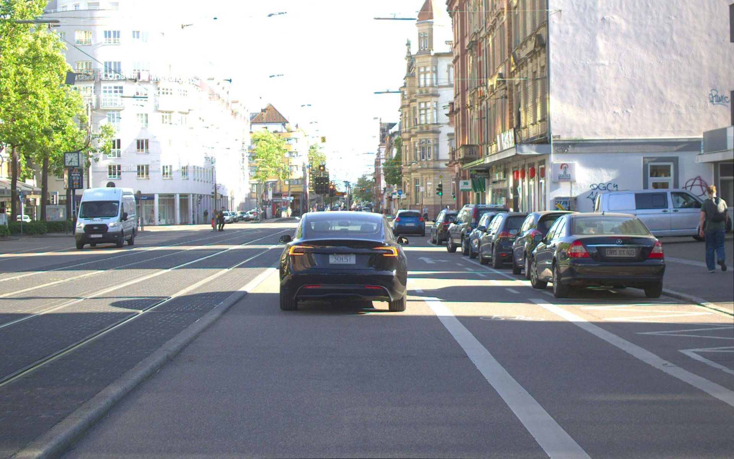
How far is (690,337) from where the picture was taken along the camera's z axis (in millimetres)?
15473

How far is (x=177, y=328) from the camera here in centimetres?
1489

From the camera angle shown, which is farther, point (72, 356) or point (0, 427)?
point (72, 356)

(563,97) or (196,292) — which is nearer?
(196,292)

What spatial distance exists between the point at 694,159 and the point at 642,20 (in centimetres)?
594

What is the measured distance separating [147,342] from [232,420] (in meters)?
4.64

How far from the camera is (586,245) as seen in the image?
21.6 metres

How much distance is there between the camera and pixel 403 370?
12.0 m

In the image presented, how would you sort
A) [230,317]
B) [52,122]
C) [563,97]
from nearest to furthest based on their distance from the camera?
[230,317], [563,97], [52,122]

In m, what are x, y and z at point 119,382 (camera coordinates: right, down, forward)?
(-1.95, 1.24, 10.40)

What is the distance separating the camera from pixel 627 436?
28.6ft

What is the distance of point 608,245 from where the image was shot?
2143 cm

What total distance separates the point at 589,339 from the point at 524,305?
17.3 ft

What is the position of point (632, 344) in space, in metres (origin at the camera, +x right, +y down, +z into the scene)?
(2.98, 1.33, 14.61)

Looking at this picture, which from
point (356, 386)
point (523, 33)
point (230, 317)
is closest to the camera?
point (356, 386)

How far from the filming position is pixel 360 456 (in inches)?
307

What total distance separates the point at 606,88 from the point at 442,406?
146 feet

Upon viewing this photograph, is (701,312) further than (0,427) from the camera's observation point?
Yes

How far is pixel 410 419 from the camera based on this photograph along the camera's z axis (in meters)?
9.25

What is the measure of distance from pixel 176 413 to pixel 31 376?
6.76ft

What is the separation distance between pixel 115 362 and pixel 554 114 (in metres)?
44.8

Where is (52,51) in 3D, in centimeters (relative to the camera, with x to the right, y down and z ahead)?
(-1845, -1020, 7746)

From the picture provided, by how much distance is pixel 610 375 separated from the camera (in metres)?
11.9
